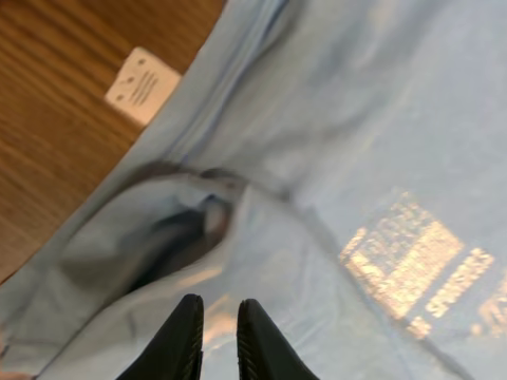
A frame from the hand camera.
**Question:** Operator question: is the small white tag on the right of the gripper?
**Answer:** no

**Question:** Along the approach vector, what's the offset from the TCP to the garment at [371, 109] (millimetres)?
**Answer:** 91mm

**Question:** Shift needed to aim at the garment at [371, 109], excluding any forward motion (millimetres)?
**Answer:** right by 70mm, up by 36mm

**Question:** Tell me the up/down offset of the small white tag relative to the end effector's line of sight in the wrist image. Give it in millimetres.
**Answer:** up by 51mm

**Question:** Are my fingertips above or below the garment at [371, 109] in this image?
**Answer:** below

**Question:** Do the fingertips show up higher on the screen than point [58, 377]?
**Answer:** yes

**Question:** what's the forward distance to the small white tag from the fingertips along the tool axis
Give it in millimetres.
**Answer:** 81mm

